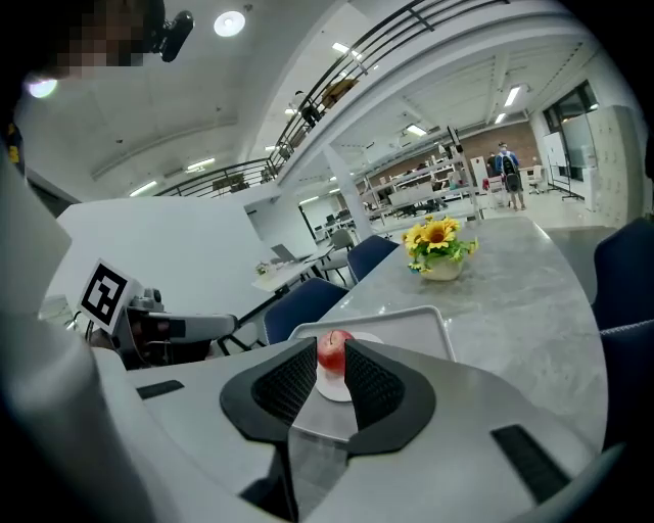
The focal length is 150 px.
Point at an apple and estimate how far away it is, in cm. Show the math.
Location: (332, 342)
Edge pixels: (327, 369), (338, 330)
Apparent size = √((338 - 327)² + (369 - 330)²) = 41 px
Physical size ≈ 7.0 cm
Depth = focal length · physical size / apparent size = 150 · 7.0 / 41 = 25.6 cm
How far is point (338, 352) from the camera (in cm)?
23.2
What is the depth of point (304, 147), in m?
2.895
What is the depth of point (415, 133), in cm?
270.6
